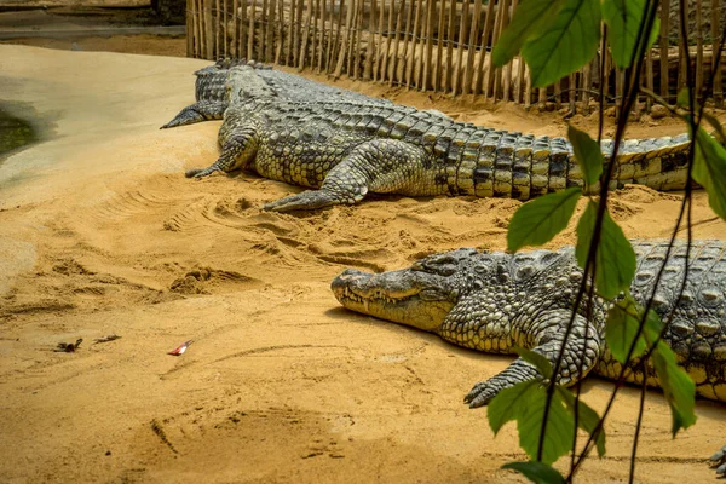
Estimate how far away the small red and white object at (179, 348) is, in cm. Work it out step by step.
Edge pixels: (169, 355), (192, 341)
Physical size ≈ 12.5 cm
Apparent size = √((192 − 169)² + (355 − 341)²) = 27 px
Focal length ≈ 860 px
Distance = focal length × physical size ÷ apparent size = 860 × 12.5 ÷ 27 = 398.1 cm
